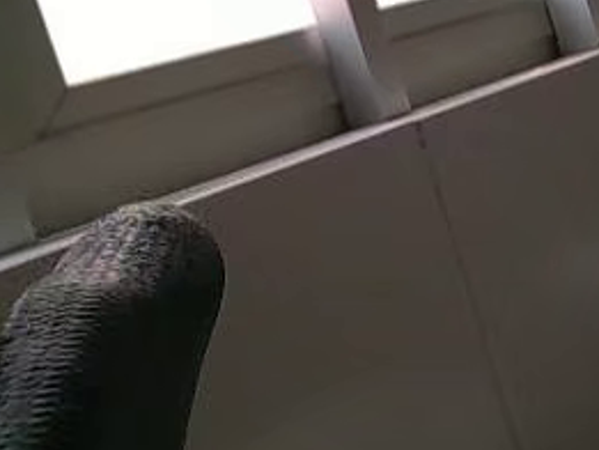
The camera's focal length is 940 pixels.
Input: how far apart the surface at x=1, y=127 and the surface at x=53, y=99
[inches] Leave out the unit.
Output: 1.2
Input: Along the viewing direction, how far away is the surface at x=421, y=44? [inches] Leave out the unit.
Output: 19.7
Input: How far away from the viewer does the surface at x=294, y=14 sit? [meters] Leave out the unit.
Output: 0.470
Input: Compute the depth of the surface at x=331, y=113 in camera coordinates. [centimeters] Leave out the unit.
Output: 46.9
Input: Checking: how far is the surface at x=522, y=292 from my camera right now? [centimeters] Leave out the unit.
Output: 42.1
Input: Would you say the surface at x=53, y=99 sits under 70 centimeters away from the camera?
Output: yes
